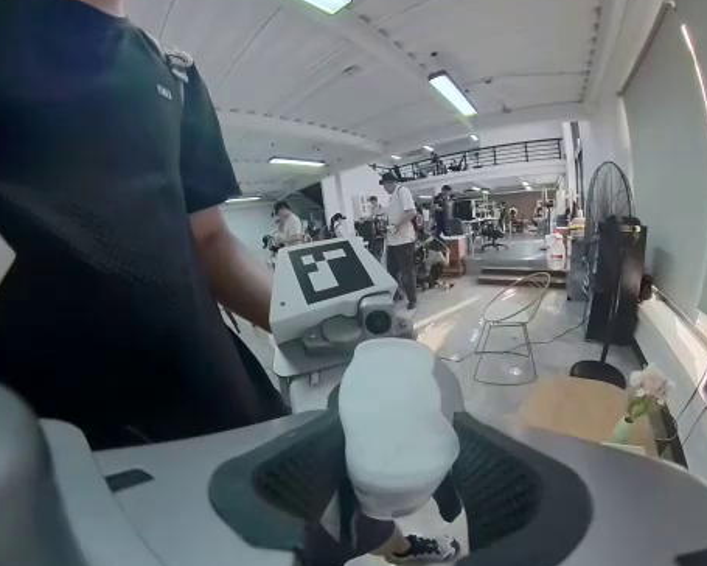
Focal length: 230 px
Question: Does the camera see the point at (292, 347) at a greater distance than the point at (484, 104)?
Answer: nope

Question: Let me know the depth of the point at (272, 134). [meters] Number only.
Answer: 3.32

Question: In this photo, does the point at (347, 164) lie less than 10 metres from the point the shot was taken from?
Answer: yep

